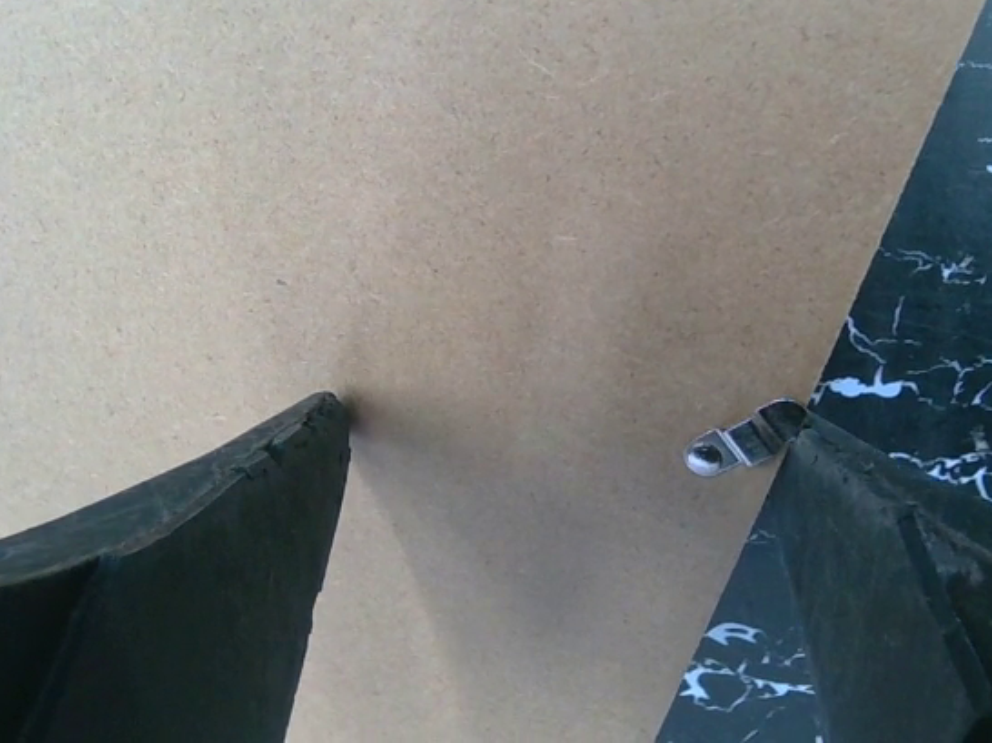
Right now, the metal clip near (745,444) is 1.5 inches from the gripper tips.
